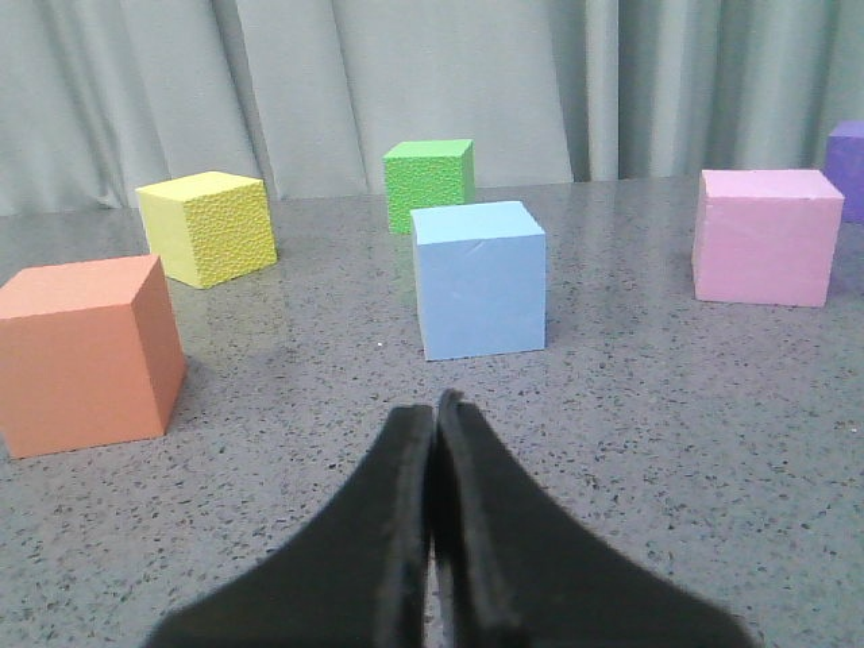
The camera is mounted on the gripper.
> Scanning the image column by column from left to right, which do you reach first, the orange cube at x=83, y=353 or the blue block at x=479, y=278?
the orange cube
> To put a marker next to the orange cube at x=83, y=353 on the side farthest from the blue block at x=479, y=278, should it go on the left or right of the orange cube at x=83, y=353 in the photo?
left
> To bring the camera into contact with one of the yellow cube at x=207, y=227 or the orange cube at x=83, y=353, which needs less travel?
the orange cube
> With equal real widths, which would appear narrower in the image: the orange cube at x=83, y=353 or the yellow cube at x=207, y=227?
the yellow cube
